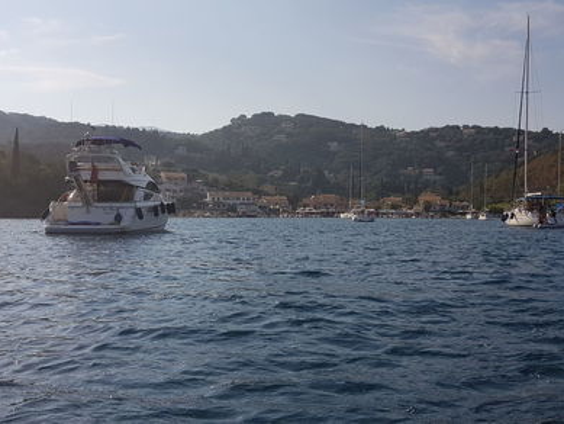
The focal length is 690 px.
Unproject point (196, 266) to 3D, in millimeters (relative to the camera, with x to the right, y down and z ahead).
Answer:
(-3156, 2014, 25697)

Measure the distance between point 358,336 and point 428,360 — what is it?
206 cm

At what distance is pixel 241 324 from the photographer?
41.9ft

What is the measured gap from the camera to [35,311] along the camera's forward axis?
47.7 feet

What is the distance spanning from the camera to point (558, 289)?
18.0 metres

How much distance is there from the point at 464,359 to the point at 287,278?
11.8 metres

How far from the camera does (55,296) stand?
1688cm

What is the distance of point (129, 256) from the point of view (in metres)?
30.7

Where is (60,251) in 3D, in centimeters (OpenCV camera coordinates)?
(-1045, 189, 3312)

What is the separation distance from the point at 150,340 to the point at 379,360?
386cm

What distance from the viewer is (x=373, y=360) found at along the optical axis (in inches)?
377

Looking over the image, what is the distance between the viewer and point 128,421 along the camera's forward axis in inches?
274

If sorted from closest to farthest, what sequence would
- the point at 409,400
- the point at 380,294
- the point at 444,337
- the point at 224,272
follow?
the point at 409,400 < the point at 444,337 < the point at 380,294 < the point at 224,272

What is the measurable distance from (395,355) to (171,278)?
40.7 feet

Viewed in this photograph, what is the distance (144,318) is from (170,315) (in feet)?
1.90

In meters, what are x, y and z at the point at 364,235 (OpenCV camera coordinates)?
(6.97, 2.02, 57.78)

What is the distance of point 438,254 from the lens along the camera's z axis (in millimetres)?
32037

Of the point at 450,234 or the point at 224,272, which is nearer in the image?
the point at 224,272

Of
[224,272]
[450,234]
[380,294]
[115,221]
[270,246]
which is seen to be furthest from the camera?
[450,234]

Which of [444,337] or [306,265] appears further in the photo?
[306,265]

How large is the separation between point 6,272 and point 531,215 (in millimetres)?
60314

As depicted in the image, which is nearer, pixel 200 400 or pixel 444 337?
pixel 200 400

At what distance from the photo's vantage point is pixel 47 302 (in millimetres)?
15818
